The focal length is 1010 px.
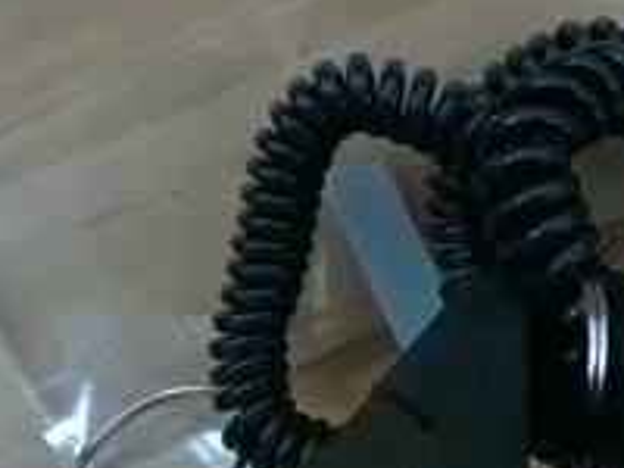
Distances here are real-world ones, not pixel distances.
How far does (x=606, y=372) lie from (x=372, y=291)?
0.052 meters

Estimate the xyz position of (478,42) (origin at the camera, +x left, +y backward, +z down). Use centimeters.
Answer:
(-2.3, -13.4, -2.6)

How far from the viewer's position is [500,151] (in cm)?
10.9

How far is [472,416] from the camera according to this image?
73mm

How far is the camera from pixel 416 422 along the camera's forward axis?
0.072 metres

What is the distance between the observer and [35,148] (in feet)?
0.480

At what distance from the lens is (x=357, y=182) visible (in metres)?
0.139

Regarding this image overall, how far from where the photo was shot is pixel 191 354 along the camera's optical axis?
15.0 centimetres

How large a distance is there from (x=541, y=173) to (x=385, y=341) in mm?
46

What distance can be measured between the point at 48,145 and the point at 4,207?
1.1cm

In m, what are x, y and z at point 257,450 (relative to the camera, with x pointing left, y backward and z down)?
(0.006, -0.129, 0.026)

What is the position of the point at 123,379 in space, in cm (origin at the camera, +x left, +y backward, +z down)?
(2.6, -15.3, 2.0)

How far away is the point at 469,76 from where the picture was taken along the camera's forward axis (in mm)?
135

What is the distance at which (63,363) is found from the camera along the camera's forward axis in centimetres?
15.4

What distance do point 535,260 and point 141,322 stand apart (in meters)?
0.067

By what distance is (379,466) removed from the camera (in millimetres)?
67

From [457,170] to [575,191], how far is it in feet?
0.049
